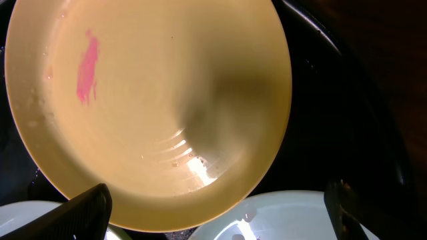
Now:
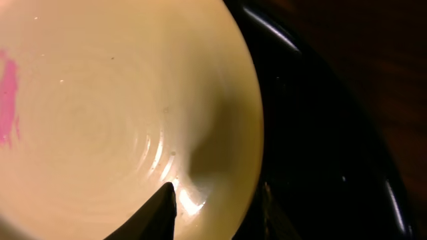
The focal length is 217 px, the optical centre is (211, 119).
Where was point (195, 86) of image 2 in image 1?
[237, 59]
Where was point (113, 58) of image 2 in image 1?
[171, 36]
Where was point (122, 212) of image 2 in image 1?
[171, 161]
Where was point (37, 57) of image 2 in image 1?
[112, 35]
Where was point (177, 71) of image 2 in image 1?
[222, 47]
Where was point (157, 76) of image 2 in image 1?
[205, 51]
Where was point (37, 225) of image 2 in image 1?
[104, 169]
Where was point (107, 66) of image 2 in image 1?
[166, 43]
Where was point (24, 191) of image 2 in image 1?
[96, 141]
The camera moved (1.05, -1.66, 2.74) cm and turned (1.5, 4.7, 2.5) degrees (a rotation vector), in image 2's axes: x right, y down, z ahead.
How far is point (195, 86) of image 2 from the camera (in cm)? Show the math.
Same point in image 1: (237, 59)
Lens distortion: small
Corrected for the turn = (237, 59) rotated by (-1.5, -4.7, -2.5) degrees = (216, 65)
Shift in x = 216 − 195 = 21 px
Pixels from centre = 216 − 211 = 5 px
Depth = (focal length × move right − pixels from centre × move ahead) / shift = (217 × 1.05 − 5 × 2.74) / 21 = (227.85 − 13.7) / 21 = 214.15 / 21 = 10.2 cm
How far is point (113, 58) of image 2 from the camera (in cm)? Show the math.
Same point in image 1: (171, 36)
Lens distortion: small
Corrected for the turn = (171, 36) rotated by (-1.5, -4.7, -2.5) degrees = (149, 43)
Shift in x = 149 − 113 = 36 px
Pixels from centre = 149 − 211 = -62 px
Depth = (focal length × move right − pixels from centre × move ahead) / shift = (217 × 1.05 − (-62) × 2.74) / 36 = (227.85 − (-169.88)) / 36 = 397.73 / 36 = 11.0 cm
